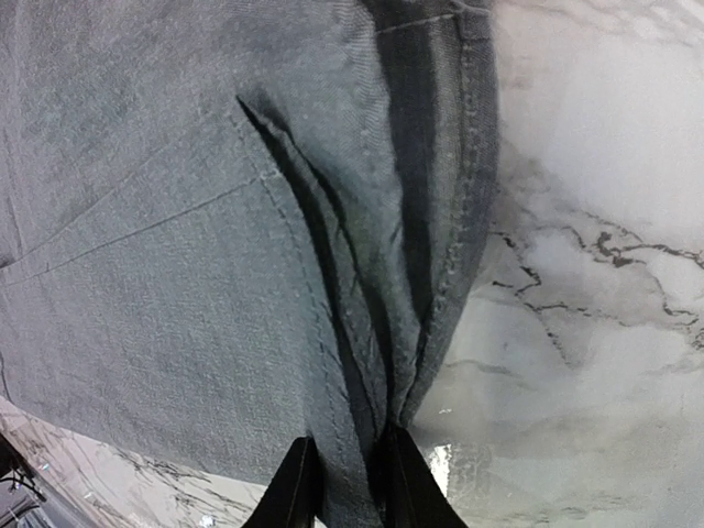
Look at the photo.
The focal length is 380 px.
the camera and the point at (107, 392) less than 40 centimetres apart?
Yes.
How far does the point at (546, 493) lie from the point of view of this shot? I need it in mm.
The point at (546, 493) lies at roughly 84 millimetres from the camera.
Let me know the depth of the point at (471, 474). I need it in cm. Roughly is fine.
Along the camera's viewing axis, the point at (471, 474) is 9 centimetres out.
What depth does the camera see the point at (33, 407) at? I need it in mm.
The estimated depth of the point at (33, 407) from the camera is 213 millimetres.
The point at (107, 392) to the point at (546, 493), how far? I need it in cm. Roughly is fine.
The real-world distance between the point at (107, 392) and the point at (546, 493) is approximately 19 centimetres.
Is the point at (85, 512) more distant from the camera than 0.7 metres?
No.
